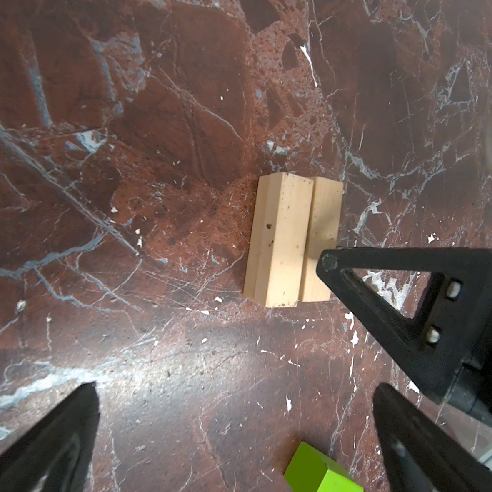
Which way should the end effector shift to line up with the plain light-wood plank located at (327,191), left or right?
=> right
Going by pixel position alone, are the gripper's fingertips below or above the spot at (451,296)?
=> below
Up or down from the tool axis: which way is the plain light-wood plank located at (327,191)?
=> up
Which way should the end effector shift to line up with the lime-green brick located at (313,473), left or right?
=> right
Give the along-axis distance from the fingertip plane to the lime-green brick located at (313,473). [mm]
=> 56
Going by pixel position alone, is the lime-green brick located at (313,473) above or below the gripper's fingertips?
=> below
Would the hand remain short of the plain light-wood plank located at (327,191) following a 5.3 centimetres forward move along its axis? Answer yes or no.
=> yes
